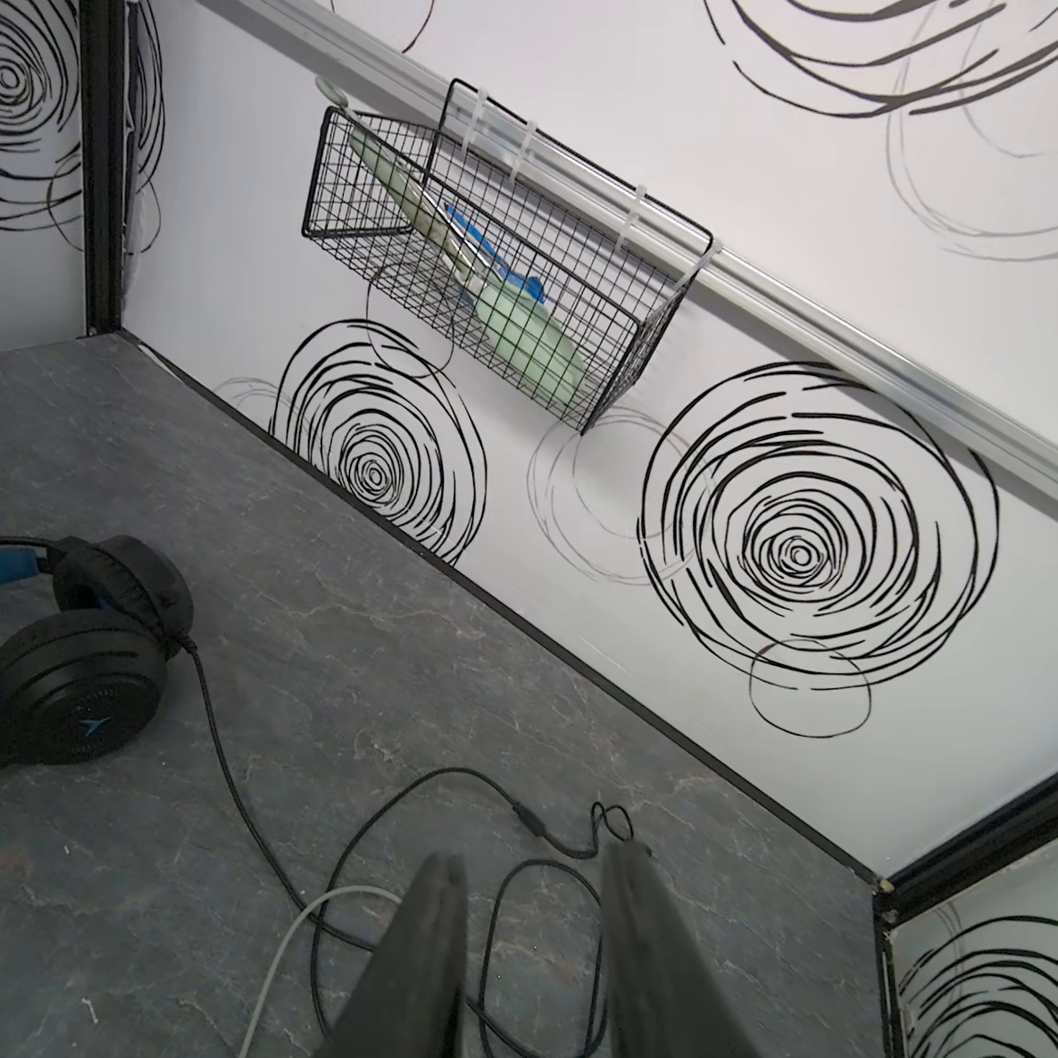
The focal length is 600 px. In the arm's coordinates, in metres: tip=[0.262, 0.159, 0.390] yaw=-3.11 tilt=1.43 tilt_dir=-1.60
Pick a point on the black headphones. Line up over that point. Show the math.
Black headphones: at (65, 677)
Spot straight below the gripper: below the image
Offset right in the image ≈ -0.186 m
Offset up in the image ≈ 0.211 m
Image right, in the arm's axes = (cos(yaw), sin(yaw)) = (cos(-3.11), sin(-3.11)) = (-1.000, -0.032)
Image up, in the arm's axes = (-sin(yaw), cos(yaw)) = (0.032, -1.000)
Move = offset right * image right + offset up * image up = -0.186 * (-1.000, -0.032) + 0.211 * (0.032, -1.000) = (0.193, -0.205) m
New position = tip + move = (0.262, 0.159) + (0.193, -0.205) = (0.455, -0.046) m
Distance to move = sqrt(0.193^2 + (-0.205)^2) = 0.282 m
Lined up before moving (within 0.02 m)? 0.282 >= 0.02, so no
